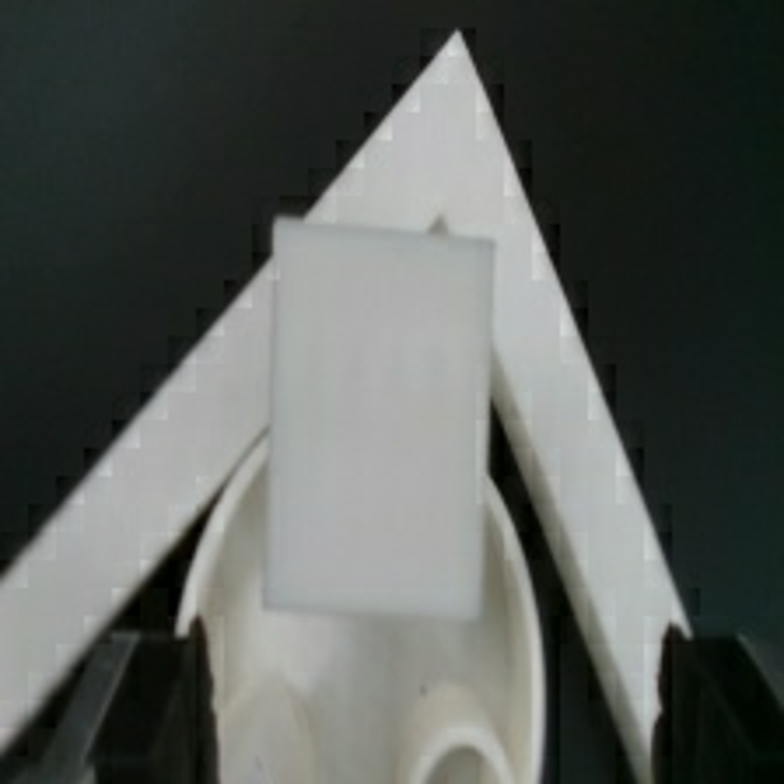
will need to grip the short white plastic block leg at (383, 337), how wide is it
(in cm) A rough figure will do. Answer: approx. 3 centimetres
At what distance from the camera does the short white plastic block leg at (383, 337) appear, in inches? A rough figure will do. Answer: approx. 3 inches
